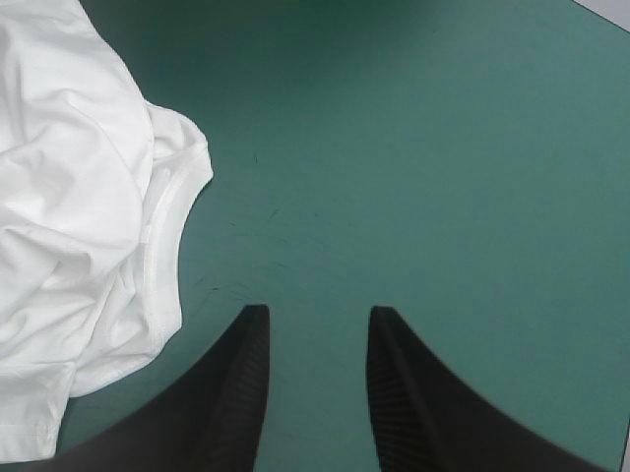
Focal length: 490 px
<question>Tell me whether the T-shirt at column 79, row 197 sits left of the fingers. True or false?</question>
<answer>true</answer>
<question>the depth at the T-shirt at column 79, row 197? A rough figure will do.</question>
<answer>0.34 meters</answer>
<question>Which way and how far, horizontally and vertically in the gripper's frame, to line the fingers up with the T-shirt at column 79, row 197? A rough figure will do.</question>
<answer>0.17 meters to the left, 0.04 meters down</answer>
